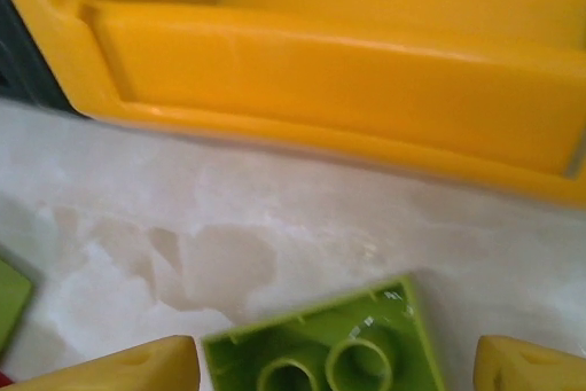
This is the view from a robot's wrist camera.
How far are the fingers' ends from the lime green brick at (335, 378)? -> About 4 mm.
